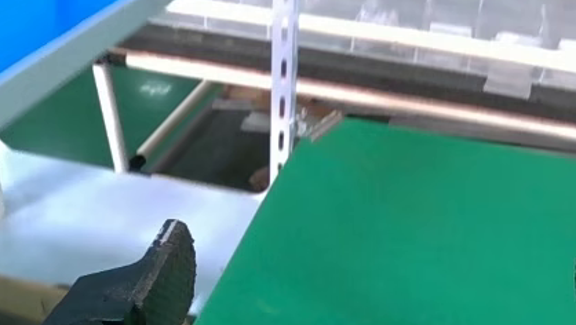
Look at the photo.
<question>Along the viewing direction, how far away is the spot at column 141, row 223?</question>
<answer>About 83.2 cm.</answer>
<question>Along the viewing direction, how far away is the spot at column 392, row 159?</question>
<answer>About 75.2 cm.</answer>
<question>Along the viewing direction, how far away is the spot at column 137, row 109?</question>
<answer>About 213.4 cm.</answer>
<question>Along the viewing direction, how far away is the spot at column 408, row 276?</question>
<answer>About 58.5 cm.</answer>
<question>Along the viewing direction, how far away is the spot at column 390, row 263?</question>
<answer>About 59.9 cm.</answer>
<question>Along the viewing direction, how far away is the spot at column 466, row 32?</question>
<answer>About 100.0 cm.</answer>
